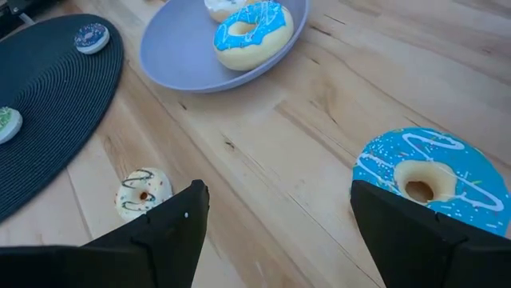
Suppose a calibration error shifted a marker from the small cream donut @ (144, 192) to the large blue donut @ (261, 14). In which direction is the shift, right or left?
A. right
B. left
A
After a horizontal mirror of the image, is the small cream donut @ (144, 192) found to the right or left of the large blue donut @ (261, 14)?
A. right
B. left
A
